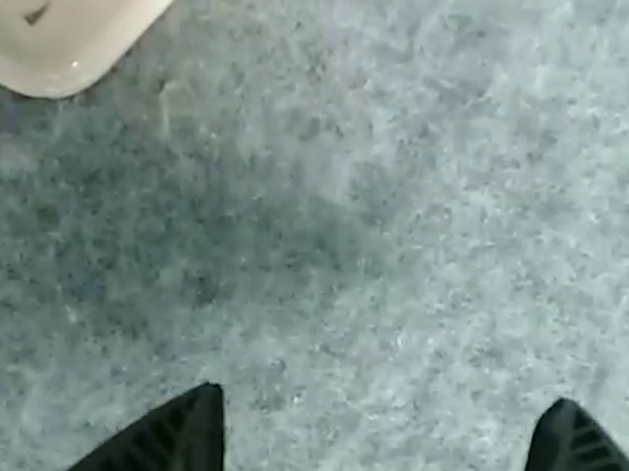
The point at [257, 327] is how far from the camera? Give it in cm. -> 16.7 centimetres
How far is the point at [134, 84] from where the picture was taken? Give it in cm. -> 17.2 centimetres
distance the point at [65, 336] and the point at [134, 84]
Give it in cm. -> 6.4 centimetres
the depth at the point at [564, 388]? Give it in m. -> 0.174 metres
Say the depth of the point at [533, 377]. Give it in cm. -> 17.4 centimetres
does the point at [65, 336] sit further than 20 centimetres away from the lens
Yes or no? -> no
